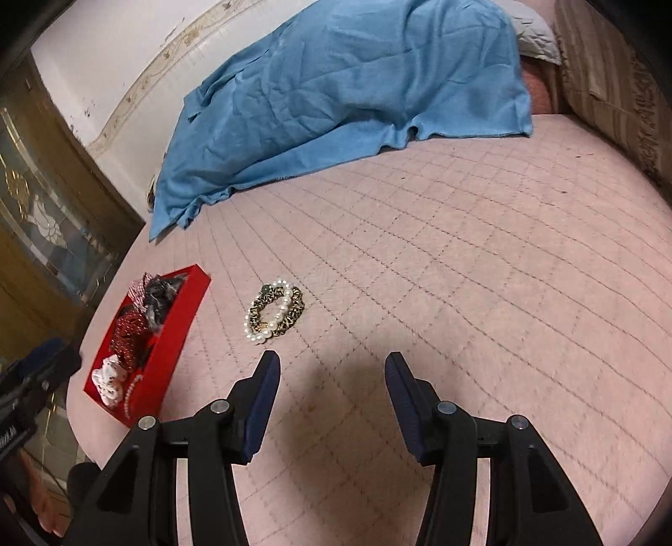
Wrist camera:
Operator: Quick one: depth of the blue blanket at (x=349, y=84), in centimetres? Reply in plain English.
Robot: In camera coordinates, the blue blanket at (x=349, y=84) has a depth of 34.5 cm.
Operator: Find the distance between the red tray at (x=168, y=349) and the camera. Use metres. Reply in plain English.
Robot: The depth of the red tray at (x=168, y=349) is 0.261 m.
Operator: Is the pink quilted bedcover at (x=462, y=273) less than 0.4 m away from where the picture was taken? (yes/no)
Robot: yes
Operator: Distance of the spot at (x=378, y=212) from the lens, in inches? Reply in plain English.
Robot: From the lens, the spot at (x=378, y=212) is about 11.3 in away.
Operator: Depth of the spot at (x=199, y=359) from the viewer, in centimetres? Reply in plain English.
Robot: The spot at (x=199, y=359) lies at roughly 25.8 cm from the camera.
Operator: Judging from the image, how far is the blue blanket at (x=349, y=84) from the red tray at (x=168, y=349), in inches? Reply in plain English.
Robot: In the real scene, the blue blanket at (x=349, y=84) and the red tray at (x=168, y=349) are separated by 19.5 in, point to point.
